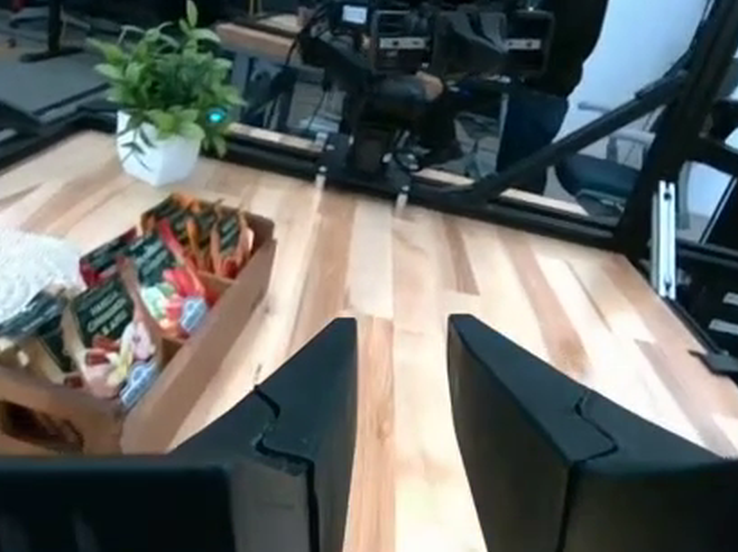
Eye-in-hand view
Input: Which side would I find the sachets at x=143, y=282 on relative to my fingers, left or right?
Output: left
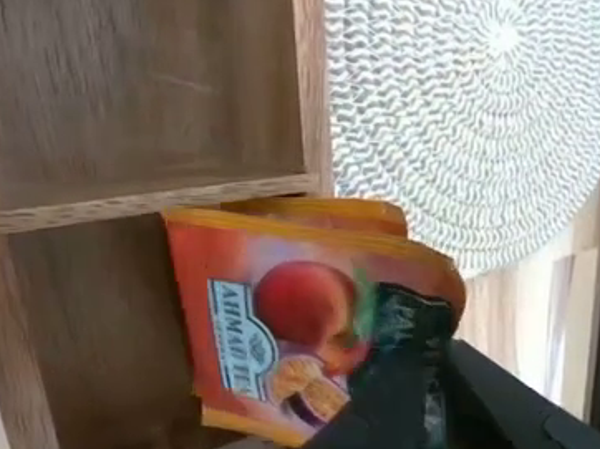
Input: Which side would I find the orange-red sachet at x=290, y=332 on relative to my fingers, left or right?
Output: left
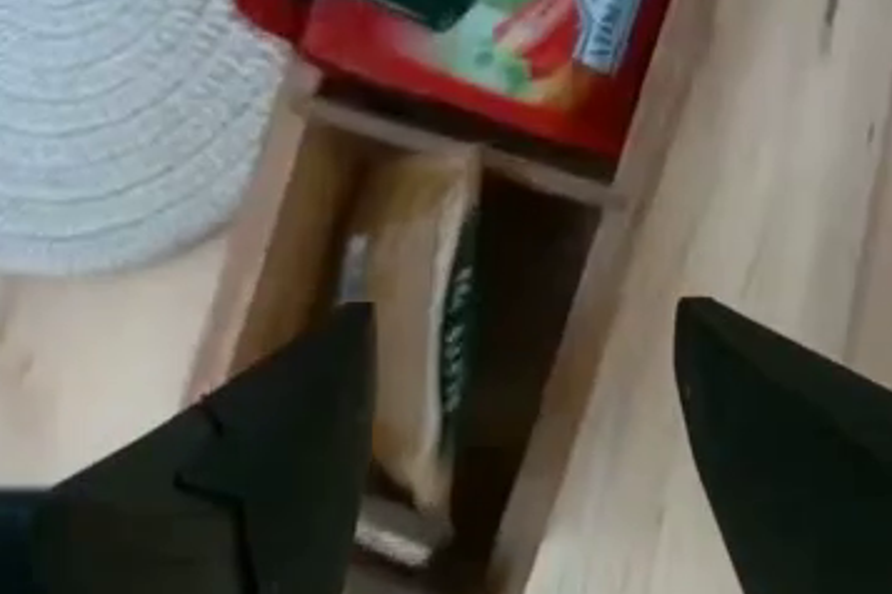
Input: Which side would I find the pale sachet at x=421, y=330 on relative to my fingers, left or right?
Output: left
